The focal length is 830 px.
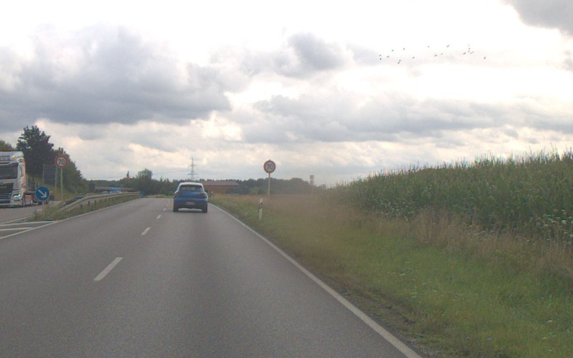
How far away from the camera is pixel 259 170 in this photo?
4166cm

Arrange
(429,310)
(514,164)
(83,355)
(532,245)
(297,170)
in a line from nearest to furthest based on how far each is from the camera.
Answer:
(83,355) < (429,310) < (532,245) < (514,164) < (297,170)

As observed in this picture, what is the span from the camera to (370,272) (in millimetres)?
14784

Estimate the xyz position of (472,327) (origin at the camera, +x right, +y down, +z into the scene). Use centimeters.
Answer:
(202, 154, 926)

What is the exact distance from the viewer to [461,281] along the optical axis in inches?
518

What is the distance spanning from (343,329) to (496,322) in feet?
5.76

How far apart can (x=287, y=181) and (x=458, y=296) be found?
29.6 m

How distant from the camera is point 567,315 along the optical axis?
11046mm

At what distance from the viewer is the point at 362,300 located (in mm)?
11801

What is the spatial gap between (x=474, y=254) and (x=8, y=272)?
9192 mm

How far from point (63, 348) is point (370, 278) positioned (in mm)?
7394

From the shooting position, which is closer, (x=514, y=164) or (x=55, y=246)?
(x=55, y=246)

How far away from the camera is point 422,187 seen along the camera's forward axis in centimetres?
2611

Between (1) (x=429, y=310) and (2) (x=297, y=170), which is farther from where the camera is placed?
(2) (x=297, y=170)

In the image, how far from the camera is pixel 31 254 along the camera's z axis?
17.7 meters

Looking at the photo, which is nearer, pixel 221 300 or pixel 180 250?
pixel 221 300

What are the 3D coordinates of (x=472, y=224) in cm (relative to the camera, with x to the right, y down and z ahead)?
(415, 97, 1897)

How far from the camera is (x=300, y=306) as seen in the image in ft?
35.6

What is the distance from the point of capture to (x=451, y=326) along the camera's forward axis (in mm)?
9545

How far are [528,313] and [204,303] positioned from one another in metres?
4.51

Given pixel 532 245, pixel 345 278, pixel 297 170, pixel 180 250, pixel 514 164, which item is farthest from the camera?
pixel 297 170

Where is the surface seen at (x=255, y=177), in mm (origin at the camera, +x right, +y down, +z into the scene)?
(-1558, -76, 41587)

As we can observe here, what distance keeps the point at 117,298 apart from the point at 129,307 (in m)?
0.78
